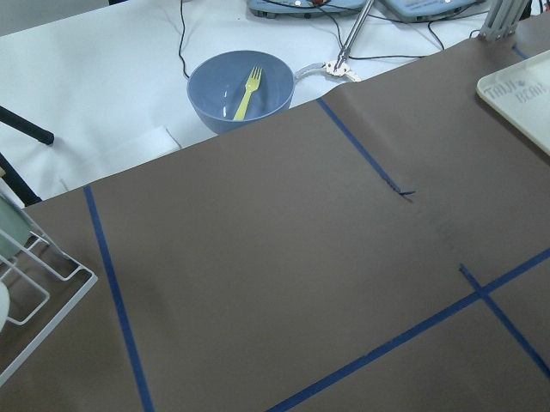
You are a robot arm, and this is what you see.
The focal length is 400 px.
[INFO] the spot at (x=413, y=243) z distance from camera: 527mm
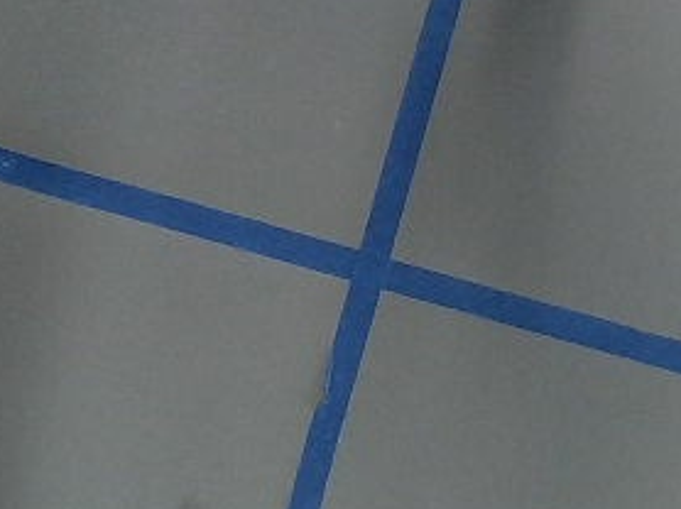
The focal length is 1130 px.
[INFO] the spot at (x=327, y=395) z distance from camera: 360mm
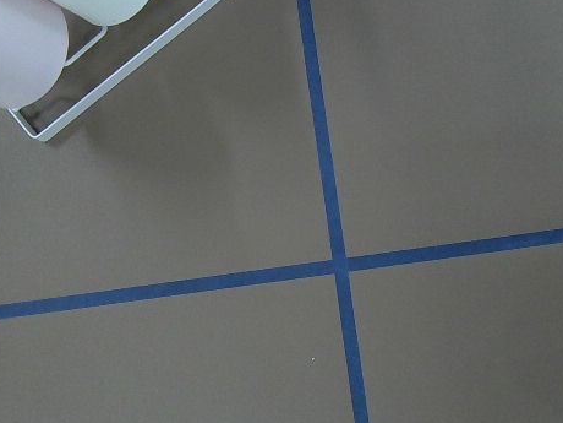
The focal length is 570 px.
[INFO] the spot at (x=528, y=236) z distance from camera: 397mm
